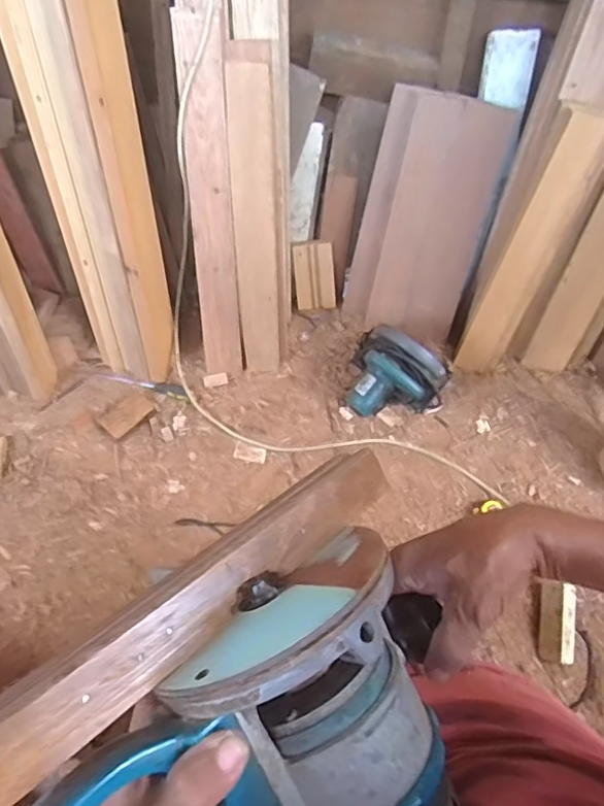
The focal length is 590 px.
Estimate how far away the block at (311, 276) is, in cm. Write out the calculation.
Edge pixels: (310, 241), (316, 310)
Real size ≈ 19.3 cm
Apparent size = √((316 - 310)² + (310 - 241)²) = 69 px
Depth = focal length × real size / apparent size = 590 × 19.3 / 69 = 165.0 cm
